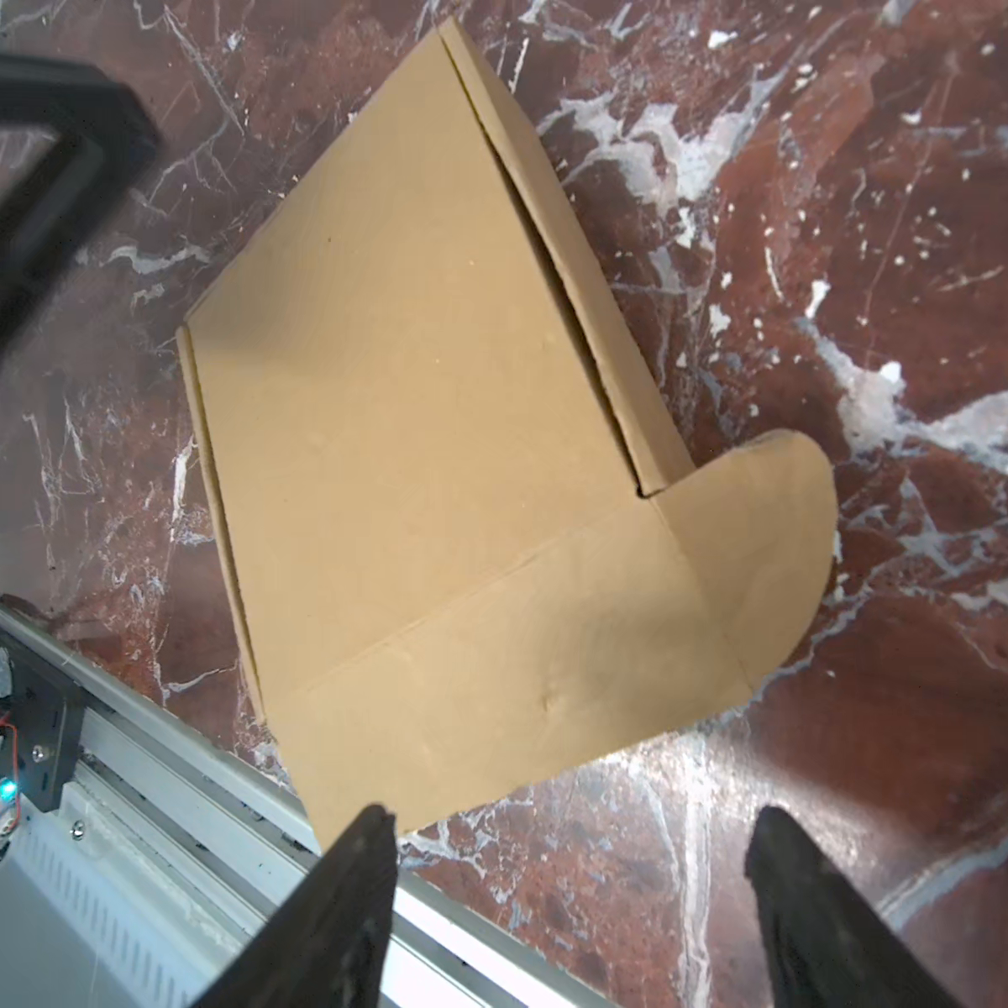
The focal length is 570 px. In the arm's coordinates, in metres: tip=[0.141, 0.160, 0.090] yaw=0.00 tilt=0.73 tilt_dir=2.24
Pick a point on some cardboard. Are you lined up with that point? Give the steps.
Cardboard: at (511, 593)
Where the gripper would land if lowered vertically: (709, 713)
Offset right in the image: about -0.036 m
Offset up in the image: about 0.034 m
Image right, in the arm's axes = (cos(yaw), sin(yaw)) = (cos(0.00), sin(0.00)) = (1.000, 0.000)
Image up, in the arm's axes = (-sin(yaw), cos(yaw)) = (0.000, 1.000)
Move = offset right * image right + offset up * image up = -0.036 * (1.000, 0.000) + 0.034 * (0.000, 1.000) = (-0.036, 0.034) m
Goal = tip + move = (0.141, 0.160) + (-0.036, 0.034) = (0.105, 0.194) m
Distance to move = sqrt((-0.036)^2 + 0.034^2) = 0.050 m
Lined up (within 0.02 m)? 0.050 >= 0.02, so no
